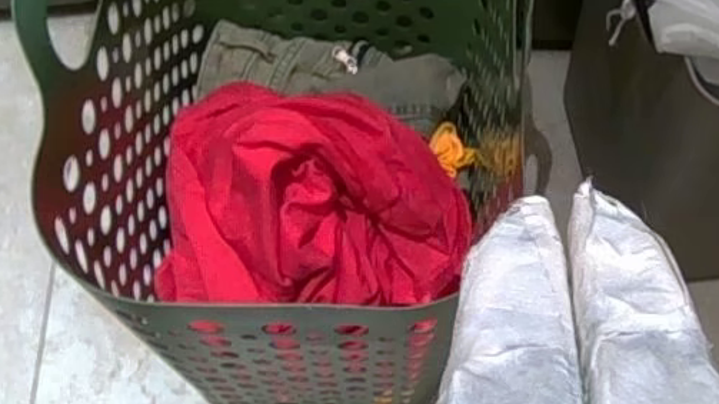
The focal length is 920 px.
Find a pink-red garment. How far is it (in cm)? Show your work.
Position in the image: (320, 211)
Edge pixels: (167, 192), (463, 196)
Size in pixels = √((463 − 167)² + (196 − 192)²) = 296 px
True size ≈ 22.2 cm
Distance = focal length × true size ÷ size in pixels = 920 × 22.2 ÷ 296 = 69.0 cm
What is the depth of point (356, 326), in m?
0.498
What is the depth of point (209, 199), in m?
0.657
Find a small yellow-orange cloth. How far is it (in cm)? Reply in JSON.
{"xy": [455, 154], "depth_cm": 75.4}
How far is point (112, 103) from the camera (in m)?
0.588
